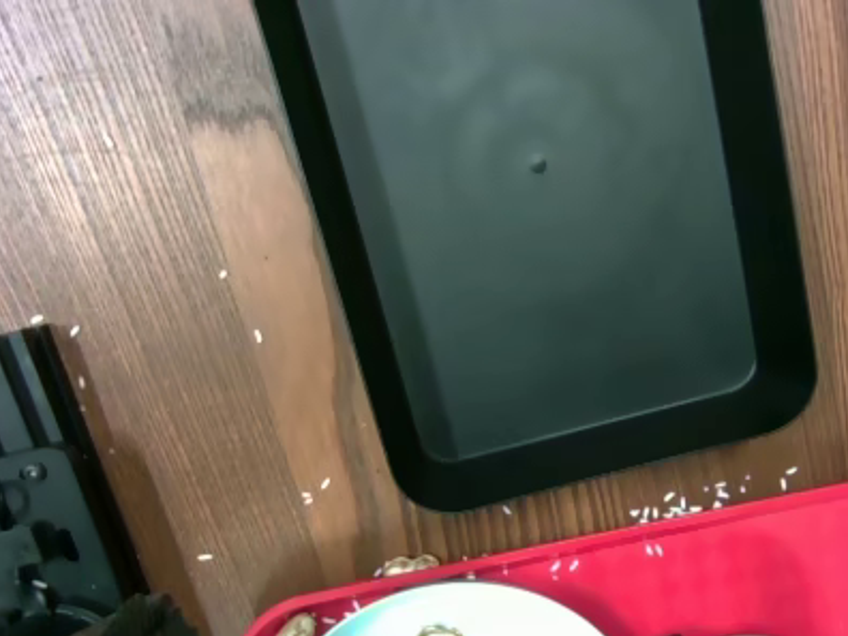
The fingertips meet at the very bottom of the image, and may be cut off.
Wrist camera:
How far from the camera would you say the black tray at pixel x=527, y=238 is? Answer in a sentence.
From where the picture was taken, the black tray is about 31.7 cm away.

